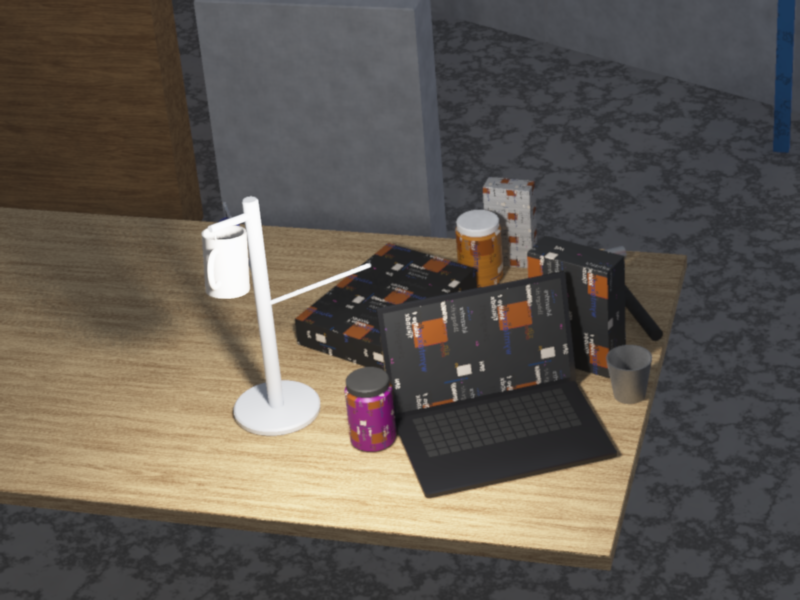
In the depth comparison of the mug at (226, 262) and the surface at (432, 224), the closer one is the mug at (226, 262).
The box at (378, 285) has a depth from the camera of 12 ft.
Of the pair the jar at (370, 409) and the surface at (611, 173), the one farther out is the surface at (611, 173).
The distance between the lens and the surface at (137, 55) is 18 ft.
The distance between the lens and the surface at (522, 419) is 11 ft.
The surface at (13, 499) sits 11 ft from the camera.
